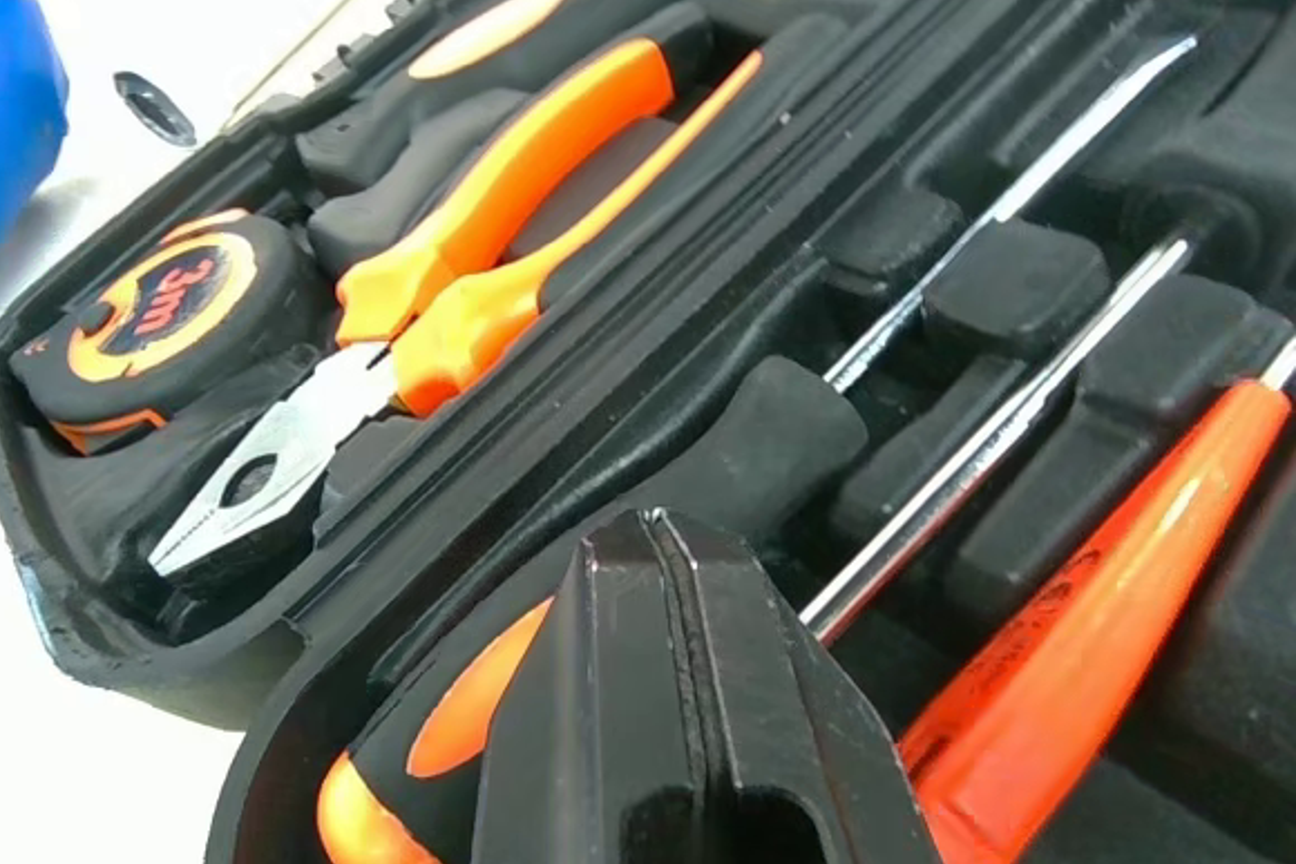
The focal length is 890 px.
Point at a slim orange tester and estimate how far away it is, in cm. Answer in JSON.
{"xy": [1089, 655], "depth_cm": 7.3}
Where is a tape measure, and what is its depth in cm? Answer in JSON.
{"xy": [144, 315], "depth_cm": 15.9}
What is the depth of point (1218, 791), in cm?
7.5
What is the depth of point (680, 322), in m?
0.11
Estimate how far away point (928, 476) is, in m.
0.10
